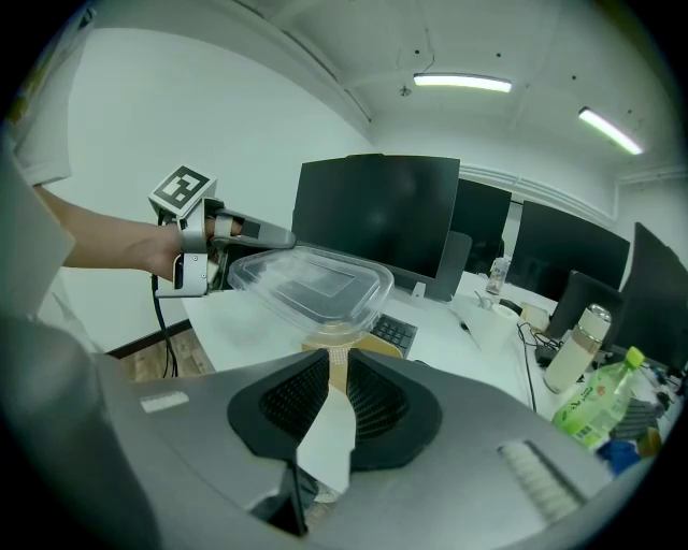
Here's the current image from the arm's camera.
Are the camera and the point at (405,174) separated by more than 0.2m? Yes
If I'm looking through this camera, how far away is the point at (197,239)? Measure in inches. Estimated at 5.2in.
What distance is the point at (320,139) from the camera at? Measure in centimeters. Close to 181.6cm.
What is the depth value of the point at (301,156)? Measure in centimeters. The point at (301,156) sits about 168.1cm away.
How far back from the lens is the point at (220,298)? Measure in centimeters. Somewhere near 41.1cm.
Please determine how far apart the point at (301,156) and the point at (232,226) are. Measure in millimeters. About 2059mm apart.
